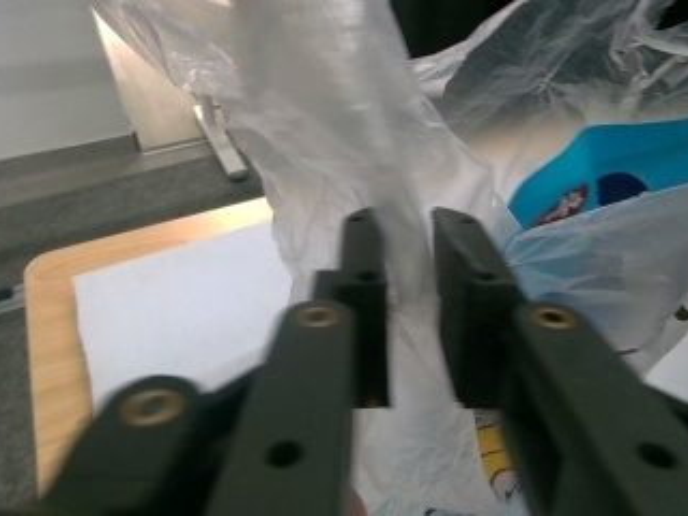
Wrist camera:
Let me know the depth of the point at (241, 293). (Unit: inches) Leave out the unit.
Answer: 17.0
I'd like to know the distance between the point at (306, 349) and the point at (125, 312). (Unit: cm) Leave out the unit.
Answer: 38.9
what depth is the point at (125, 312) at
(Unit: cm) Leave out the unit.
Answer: 41.2
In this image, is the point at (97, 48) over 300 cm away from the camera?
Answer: no
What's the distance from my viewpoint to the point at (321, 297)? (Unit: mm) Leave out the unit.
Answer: 85
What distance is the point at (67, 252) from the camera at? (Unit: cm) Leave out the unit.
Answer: 48.3
